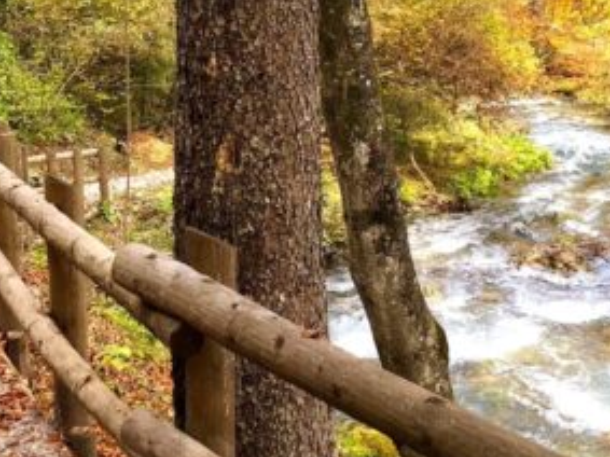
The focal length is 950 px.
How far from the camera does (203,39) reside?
3.34 meters

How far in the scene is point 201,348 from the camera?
328 centimetres

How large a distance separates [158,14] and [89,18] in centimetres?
163

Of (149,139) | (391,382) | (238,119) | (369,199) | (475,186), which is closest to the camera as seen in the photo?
(391,382)

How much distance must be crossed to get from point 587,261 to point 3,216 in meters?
11.5

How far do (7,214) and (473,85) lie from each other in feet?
46.3

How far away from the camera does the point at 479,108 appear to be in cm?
2034

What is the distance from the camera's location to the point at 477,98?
19717 mm

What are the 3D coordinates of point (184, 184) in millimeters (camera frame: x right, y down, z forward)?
(-448, -165, 3510)

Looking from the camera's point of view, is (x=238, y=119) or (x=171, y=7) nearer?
(x=238, y=119)

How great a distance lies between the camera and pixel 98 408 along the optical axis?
14.0 ft

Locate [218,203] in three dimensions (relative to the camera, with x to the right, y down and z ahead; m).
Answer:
(-0.31, -0.09, 3.43)

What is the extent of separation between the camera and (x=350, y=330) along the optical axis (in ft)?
43.1

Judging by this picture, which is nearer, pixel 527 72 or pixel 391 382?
pixel 391 382

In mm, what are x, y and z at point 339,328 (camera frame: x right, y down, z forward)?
(473, 1376, 13177)

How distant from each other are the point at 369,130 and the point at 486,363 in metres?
7.29

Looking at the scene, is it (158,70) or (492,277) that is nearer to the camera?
(492,277)

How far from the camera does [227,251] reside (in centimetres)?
321

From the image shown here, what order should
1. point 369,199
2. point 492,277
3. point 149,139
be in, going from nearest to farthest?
point 369,199
point 492,277
point 149,139

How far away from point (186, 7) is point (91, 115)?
21.6m

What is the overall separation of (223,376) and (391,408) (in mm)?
986

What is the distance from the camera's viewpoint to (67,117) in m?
21.8

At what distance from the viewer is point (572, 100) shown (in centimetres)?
3023
